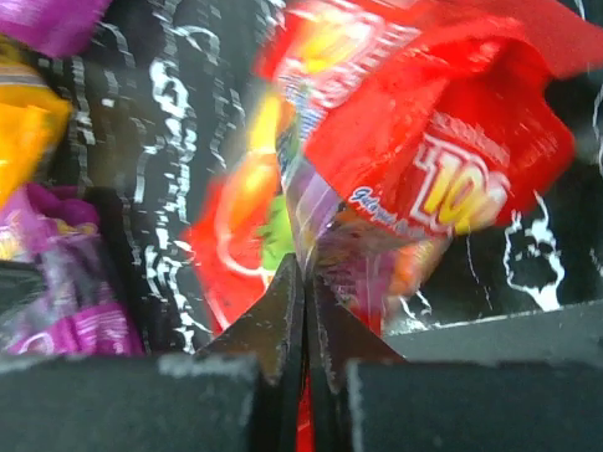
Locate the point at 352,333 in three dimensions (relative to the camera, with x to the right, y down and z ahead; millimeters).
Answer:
(10, 20, 93)

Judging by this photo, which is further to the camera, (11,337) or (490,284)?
(11,337)

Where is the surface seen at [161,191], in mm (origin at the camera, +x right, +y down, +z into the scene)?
(-95, -23, 332)

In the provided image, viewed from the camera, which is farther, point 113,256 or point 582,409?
point 113,256

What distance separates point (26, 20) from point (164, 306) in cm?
20.7

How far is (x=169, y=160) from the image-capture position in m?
0.33

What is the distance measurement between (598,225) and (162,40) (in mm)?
278

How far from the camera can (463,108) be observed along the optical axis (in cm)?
13.8

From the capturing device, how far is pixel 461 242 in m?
0.23

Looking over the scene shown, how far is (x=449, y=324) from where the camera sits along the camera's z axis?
0.767 ft

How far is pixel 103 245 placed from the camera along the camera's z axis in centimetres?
36.1

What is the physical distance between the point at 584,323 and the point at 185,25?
11.05 inches

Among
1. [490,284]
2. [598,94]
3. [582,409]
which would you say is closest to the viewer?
[582,409]

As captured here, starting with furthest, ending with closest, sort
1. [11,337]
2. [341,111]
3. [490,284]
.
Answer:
[11,337], [490,284], [341,111]

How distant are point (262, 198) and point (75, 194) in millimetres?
249

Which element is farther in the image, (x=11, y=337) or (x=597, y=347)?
(x=11, y=337)

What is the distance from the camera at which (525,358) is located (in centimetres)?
22.2

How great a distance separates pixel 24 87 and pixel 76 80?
0.04 meters

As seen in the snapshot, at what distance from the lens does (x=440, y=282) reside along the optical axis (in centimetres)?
23.4

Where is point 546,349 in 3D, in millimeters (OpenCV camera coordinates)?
(111, 56, 217)

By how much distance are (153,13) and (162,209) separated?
0.13 m

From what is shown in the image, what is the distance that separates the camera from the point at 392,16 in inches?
5.77

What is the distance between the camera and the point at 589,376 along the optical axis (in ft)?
0.11
